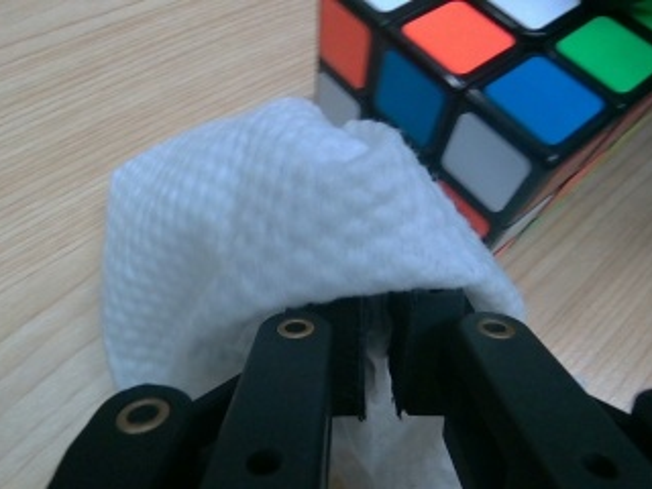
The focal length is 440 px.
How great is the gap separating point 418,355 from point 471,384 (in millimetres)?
13

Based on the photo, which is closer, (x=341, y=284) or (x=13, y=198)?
(x=341, y=284)

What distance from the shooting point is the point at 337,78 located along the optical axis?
94 mm

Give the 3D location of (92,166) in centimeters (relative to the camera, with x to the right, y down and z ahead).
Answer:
(-6.8, -2.3, 12.9)

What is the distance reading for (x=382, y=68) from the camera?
0.082 metres

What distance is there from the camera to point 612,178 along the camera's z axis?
0.438 ft

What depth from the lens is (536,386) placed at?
55mm

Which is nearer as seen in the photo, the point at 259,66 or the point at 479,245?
the point at 479,245

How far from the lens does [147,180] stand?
93 mm

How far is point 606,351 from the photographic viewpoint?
4.31 inches

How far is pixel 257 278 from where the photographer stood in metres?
0.076

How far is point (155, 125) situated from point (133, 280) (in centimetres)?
6.3

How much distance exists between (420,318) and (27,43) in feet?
0.536

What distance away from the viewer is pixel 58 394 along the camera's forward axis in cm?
10.1

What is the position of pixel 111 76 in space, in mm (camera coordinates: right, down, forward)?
(-71, -55, 145)

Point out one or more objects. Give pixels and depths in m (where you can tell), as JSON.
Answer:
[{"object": "bunched white wipe", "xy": [253, 235]}, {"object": "cube", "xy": [508, 92], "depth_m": 0.071}]

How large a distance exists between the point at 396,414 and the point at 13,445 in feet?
0.273

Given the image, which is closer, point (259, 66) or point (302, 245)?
point (302, 245)
